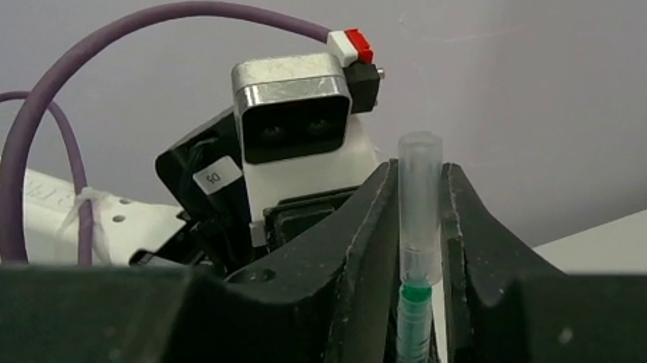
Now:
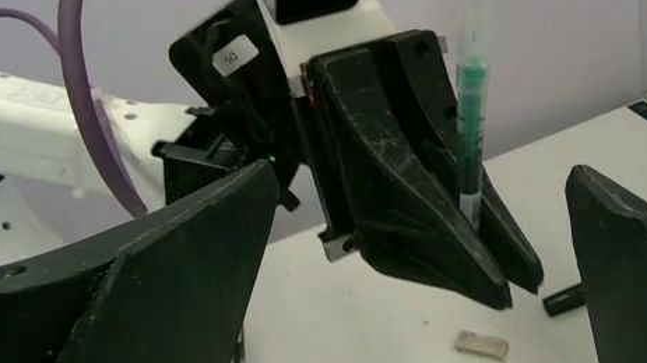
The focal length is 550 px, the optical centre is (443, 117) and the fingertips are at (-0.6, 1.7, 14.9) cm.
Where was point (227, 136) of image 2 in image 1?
[207, 253]
